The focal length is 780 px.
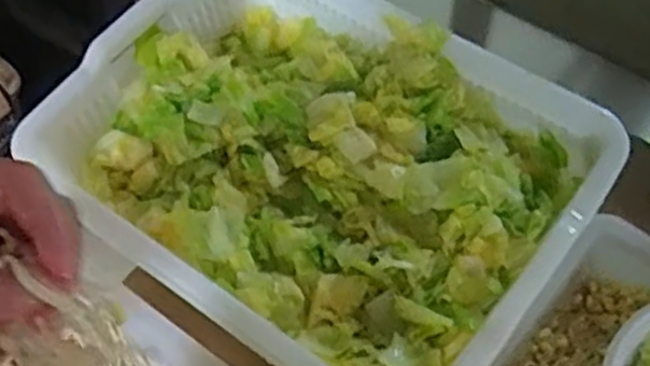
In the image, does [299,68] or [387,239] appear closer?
[387,239]

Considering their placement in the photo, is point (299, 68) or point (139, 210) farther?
point (299, 68)

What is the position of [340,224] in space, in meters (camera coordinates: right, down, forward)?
(0.013, 0.034, 0.640)

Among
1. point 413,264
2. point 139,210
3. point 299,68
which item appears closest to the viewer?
point 413,264

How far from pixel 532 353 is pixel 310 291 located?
0.635 feet

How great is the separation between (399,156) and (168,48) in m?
0.247

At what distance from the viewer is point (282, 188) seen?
0.660 meters

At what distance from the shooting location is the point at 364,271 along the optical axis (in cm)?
60.2

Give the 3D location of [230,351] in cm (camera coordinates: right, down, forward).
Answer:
(-7.7, 13.7, 62.4)

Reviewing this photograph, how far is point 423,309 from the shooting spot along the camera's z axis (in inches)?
22.76

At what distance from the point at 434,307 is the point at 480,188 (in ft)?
0.329

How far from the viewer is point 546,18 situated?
105.1 centimetres

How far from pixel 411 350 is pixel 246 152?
22.7 centimetres

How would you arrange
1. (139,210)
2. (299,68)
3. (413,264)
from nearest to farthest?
(413,264), (139,210), (299,68)

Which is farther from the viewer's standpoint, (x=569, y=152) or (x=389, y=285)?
(x=569, y=152)

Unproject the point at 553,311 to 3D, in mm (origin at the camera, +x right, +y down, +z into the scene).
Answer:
(195, 110, 661)

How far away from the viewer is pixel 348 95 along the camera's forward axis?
0.693 m

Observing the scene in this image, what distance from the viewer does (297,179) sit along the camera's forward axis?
662 millimetres

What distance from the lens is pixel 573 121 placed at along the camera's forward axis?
670 millimetres

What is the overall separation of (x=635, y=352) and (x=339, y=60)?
0.352 m

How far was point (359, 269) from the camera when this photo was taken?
1.979 ft

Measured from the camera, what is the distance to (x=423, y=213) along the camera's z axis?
0.629 m

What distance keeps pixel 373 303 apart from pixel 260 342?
0.094 meters
